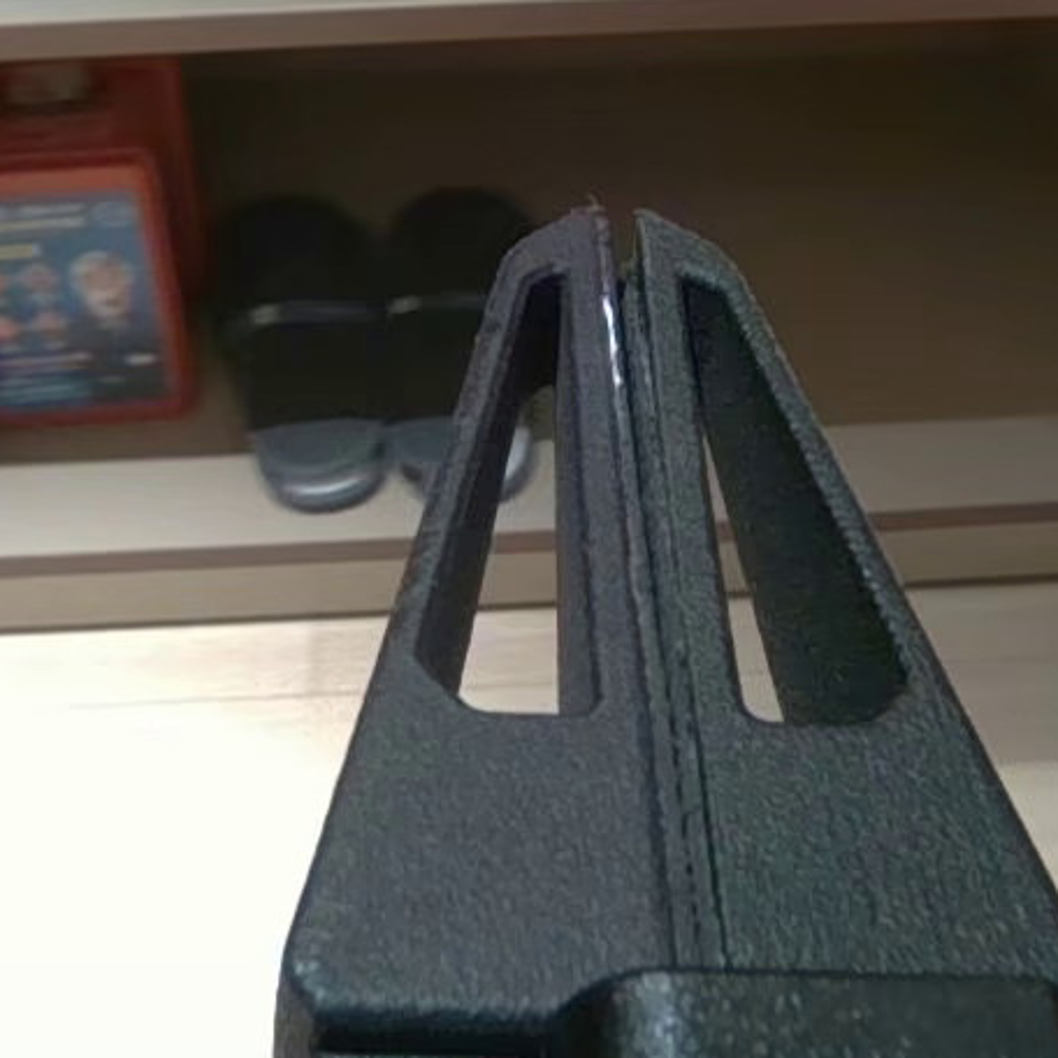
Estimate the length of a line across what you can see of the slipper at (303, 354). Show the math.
Physical size ≈ 10.3 cm
Edge pixels: (225, 359), (387, 349)
Size in pixels = sqrt((387 - 225)^2 + (359 - 349)^2) = 162 px
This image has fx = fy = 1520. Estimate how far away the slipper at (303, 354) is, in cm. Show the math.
Depth = focal length * physical size / size in pixels = 1520 * 10.3 / 162 = 96.6 cm
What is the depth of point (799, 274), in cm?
106.2
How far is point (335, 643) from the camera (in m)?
0.930
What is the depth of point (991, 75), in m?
1.230
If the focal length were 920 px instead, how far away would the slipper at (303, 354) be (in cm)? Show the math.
Depth = focal length * physical size / size in pixels = 920 * 10.3 / 162 = 58.5 cm
